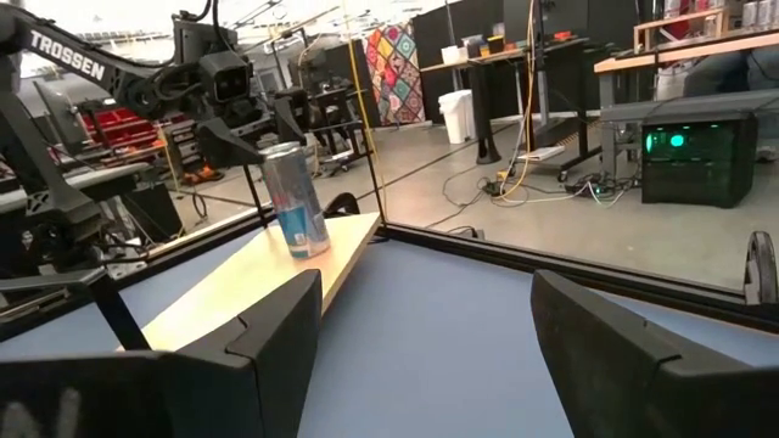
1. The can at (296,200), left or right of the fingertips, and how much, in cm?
left: 12.3
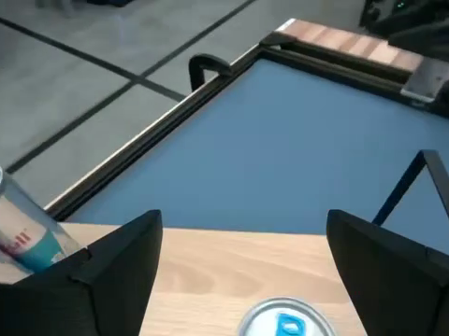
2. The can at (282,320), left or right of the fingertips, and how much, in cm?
right: 2.7
